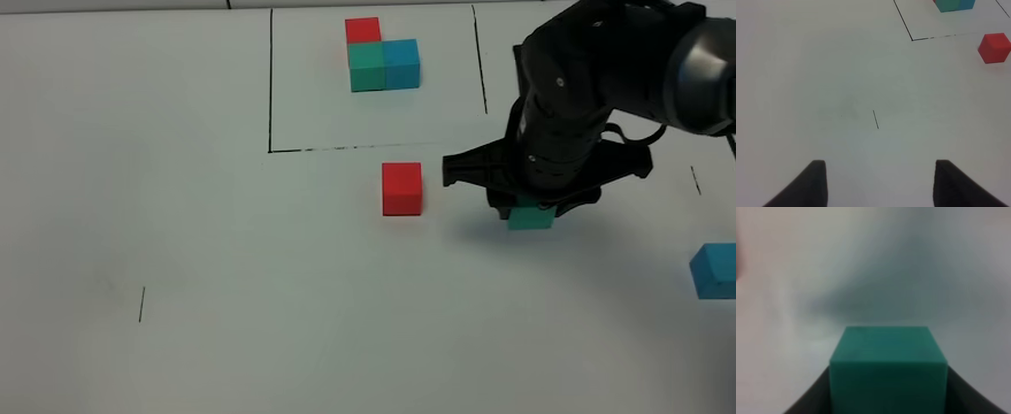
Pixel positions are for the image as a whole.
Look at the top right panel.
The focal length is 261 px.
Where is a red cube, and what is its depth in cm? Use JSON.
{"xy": [994, 48], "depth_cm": 47.6}
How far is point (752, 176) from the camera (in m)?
0.362
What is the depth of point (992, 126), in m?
0.413
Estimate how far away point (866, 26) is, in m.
0.558
